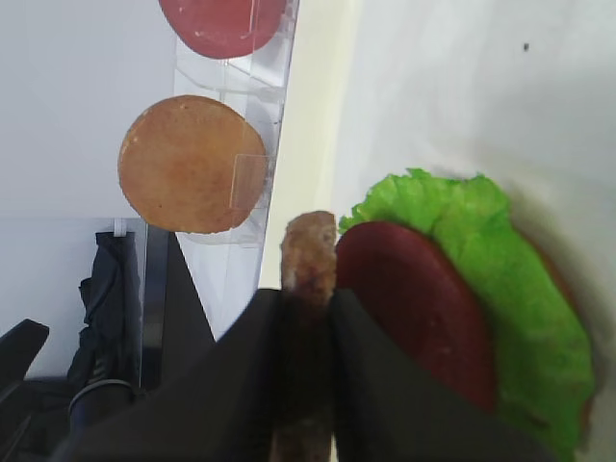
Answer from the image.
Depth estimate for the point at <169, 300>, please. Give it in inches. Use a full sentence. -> The camera sees the point at <169, 300> at a depth of 31.0 inches.
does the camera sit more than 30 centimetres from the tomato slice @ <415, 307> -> No.
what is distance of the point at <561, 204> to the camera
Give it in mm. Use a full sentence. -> In this image, the depth of the point at <561, 204> is roughly 129 millimetres.
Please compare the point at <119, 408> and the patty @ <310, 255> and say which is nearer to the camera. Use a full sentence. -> Of the point at <119, 408> and the patty @ <310, 255>, the lower depth value goes to the patty @ <310, 255>.
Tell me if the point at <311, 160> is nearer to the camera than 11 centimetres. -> No.
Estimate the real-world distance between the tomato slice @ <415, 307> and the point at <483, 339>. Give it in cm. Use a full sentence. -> Going straight from the tomato slice @ <415, 307> to the point at <483, 339> covers 2.3 centimetres.
